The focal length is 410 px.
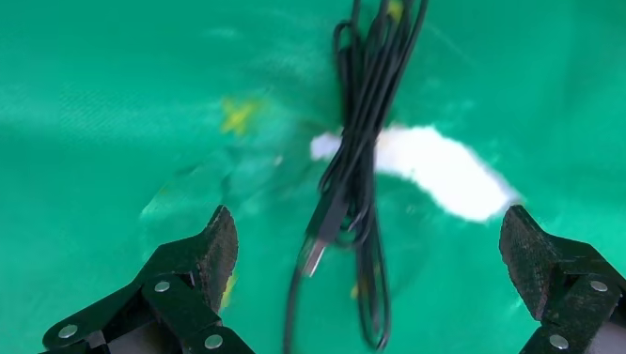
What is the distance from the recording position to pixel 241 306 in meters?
0.19

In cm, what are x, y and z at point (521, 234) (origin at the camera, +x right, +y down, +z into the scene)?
(6.8, 1.9, 12.9)

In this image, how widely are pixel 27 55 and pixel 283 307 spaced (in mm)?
156

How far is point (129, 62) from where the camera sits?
0.19 m

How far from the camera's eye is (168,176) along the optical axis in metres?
0.19

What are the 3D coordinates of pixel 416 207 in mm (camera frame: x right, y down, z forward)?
(52, 16, 204)

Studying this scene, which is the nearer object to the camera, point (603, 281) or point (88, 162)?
point (603, 281)

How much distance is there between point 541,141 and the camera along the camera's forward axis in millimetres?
207

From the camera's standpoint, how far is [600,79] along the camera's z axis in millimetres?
208

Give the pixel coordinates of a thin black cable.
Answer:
[362, 148]

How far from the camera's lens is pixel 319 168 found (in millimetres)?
198

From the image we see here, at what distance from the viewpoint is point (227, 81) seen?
0.637 ft

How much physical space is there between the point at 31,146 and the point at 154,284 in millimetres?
118

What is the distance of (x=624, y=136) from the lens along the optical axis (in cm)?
21.0

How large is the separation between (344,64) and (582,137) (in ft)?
0.43

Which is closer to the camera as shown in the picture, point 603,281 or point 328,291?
point 603,281

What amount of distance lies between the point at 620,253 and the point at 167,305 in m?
0.23
